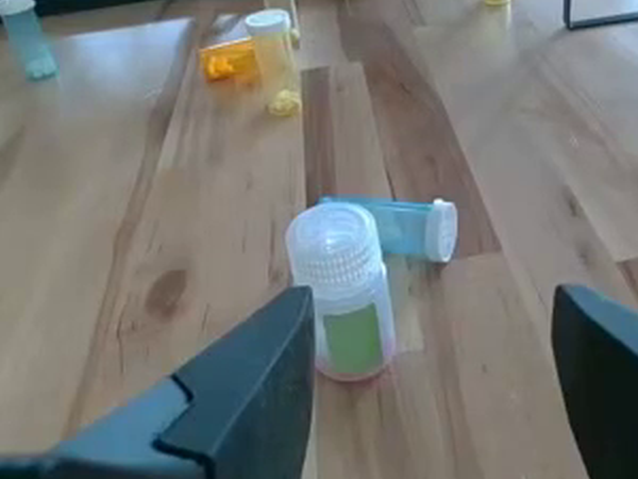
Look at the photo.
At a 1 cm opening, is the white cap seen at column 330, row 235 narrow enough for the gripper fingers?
no

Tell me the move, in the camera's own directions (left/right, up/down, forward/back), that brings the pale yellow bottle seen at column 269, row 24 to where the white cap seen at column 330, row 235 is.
right 4.9 cm; down 11.5 cm; back 17.6 cm

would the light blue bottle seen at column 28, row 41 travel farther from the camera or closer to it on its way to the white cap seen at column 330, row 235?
closer

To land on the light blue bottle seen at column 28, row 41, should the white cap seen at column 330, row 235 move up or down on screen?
up

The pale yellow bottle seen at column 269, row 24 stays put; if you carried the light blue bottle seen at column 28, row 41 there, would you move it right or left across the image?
right

